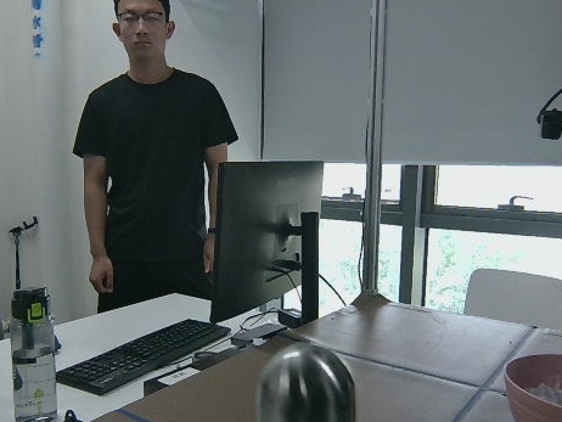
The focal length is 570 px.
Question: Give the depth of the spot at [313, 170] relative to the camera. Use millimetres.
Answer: 1444mm

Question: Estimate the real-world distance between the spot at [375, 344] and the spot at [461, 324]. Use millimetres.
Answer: 252mm

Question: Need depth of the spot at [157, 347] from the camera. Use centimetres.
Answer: 128.3cm

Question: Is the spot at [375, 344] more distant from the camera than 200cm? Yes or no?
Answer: No

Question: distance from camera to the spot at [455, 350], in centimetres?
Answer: 104.8cm

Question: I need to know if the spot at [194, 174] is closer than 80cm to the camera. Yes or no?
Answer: No

